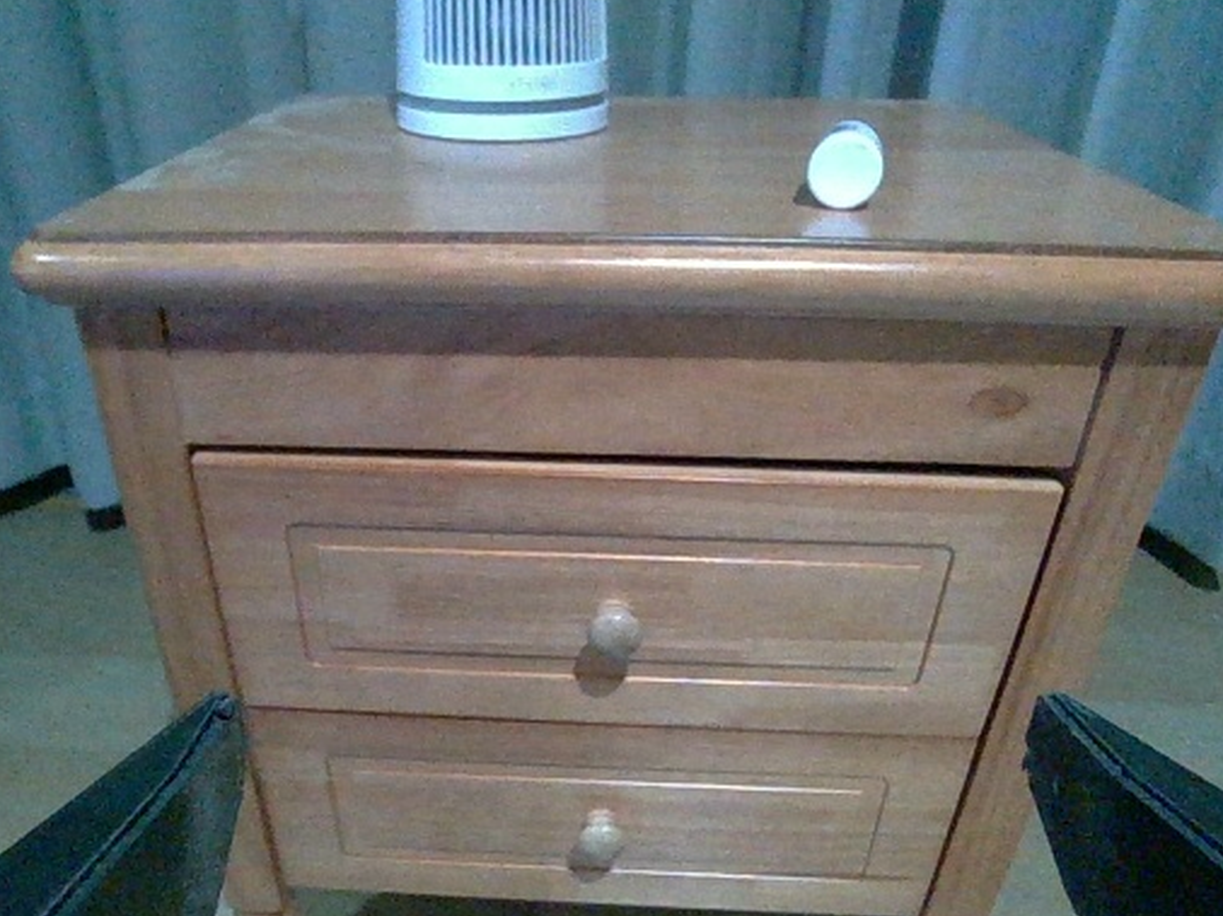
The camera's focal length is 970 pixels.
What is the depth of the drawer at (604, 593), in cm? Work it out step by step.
Actual size ≈ 37.4 cm
Edge pixels: (217, 581), (1024, 608)
Size in pixels = √((1024 − 217)² + (608 − 581)²) = 807 px
Distance from the camera = focal length × actual size / size in pixels = 970 × 37.4 / 807 = 45.0 cm
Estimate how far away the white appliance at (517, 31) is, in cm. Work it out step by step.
Actual size ≈ 11.7 cm
Edge pixels: (400, 31), (605, 31)
Size in pixels = 605 − 400 = 205 px
Distance from the camera = focal length × actual size / size in pixels = 970 × 11.7 / 205 = 55.4 cm
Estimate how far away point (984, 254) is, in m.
0.352
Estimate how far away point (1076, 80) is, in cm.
82.0
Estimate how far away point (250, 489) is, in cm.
42.6
